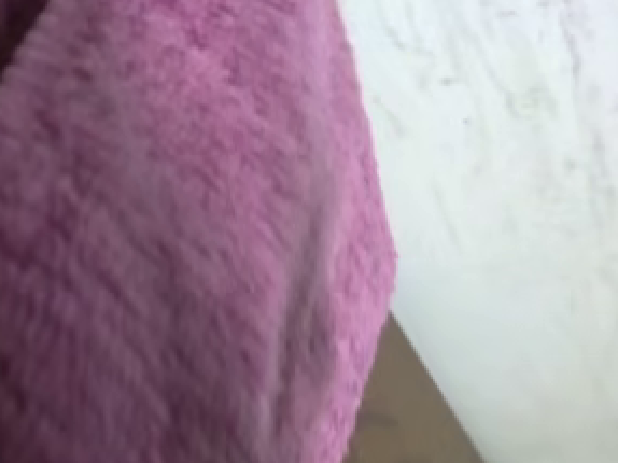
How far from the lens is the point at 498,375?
60.4 centimetres

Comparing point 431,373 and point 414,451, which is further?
point 431,373

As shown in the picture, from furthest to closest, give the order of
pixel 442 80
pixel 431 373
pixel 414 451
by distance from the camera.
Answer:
pixel 431 373 > pixel 414 451 > pixel 442 80

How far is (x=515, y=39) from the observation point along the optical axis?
34.9cm

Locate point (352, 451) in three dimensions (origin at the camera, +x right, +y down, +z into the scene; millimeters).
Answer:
(25, 136, 430)

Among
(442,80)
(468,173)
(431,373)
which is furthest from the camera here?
(431,373)

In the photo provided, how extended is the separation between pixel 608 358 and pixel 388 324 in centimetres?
17.4

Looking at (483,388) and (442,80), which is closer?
(442,80)

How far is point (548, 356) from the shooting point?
0.565 m

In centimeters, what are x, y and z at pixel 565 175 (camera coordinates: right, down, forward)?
(14.1, -3.1, 41.1)

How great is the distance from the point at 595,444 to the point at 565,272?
0.911ft

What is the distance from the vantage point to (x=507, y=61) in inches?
14.10

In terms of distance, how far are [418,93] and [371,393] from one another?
0.654ft

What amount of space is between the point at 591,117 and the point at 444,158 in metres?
0.079

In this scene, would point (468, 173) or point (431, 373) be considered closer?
point (468, 173)

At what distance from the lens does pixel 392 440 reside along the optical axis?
498 mm

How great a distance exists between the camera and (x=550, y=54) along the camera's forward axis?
1.156ft

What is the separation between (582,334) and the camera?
531 millimetres

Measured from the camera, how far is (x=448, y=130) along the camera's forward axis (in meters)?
0.399

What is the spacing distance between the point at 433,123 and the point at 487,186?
5.8 centimetres

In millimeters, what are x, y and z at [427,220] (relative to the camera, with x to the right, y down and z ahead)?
(74, -6, 462)

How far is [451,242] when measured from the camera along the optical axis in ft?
1.555

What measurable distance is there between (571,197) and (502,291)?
0.106 metres
